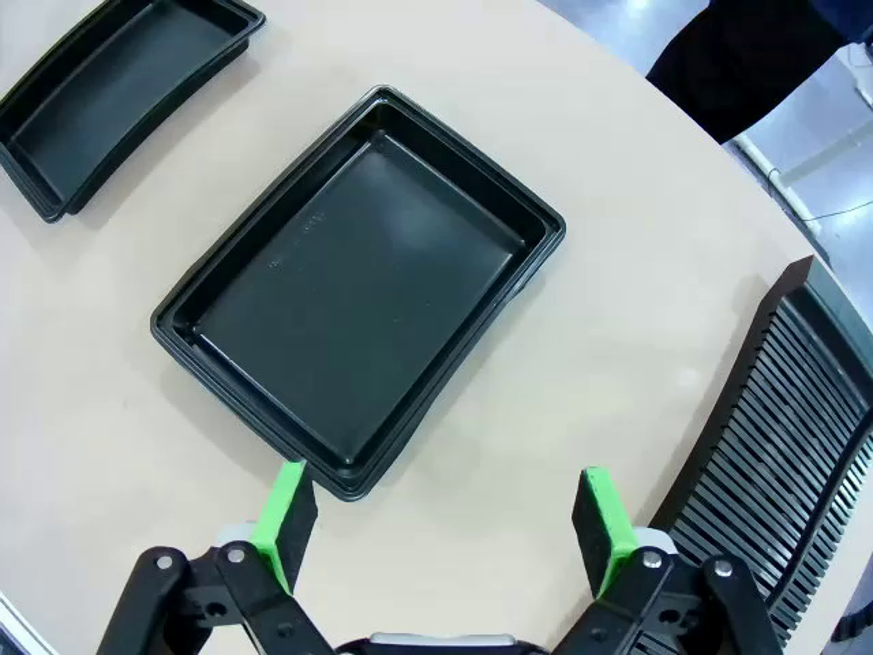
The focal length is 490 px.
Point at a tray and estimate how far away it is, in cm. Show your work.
Position in the image: (329, 317)
Edges: (255, 202), (457, 365)
Apparent size = √((457 - 255)² + (365 - 202)²) = 260 px
True size ≈ 13.4 cm
Distance = focal length · true size / apparent size = 490 · 13.4 / 260 = 25.3 cm
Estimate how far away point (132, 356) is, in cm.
24.3
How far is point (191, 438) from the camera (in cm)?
24.2
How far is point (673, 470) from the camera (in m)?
0.283
